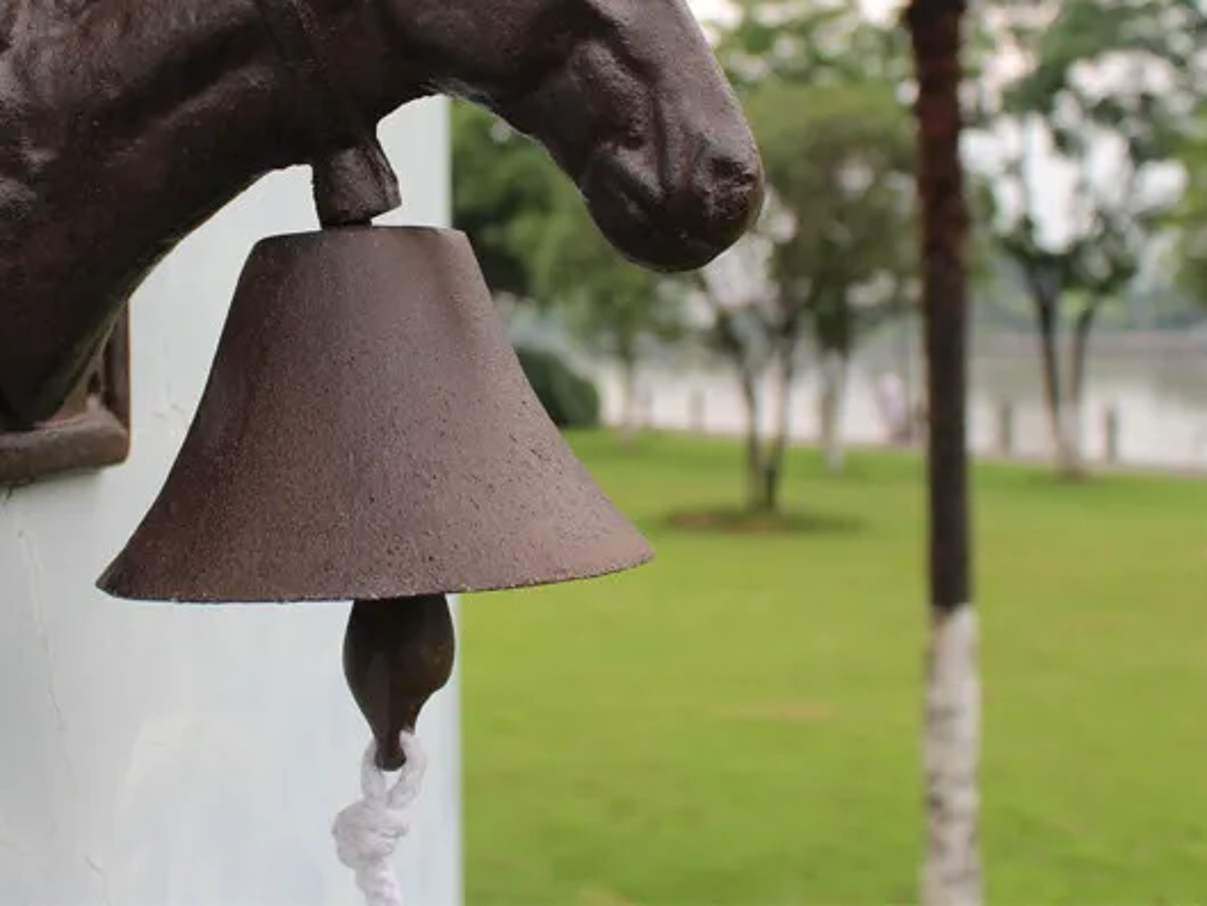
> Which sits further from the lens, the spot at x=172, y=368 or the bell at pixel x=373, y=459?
The spot at x=172, y=368
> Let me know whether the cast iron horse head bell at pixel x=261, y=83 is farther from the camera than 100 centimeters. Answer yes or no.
No
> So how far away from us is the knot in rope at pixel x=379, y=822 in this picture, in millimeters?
548 millimeters
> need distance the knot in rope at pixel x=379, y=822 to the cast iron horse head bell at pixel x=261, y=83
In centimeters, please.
15.8 centimeters
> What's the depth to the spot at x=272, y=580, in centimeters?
51.3 centimeters
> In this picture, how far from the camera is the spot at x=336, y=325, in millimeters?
545 millimeters
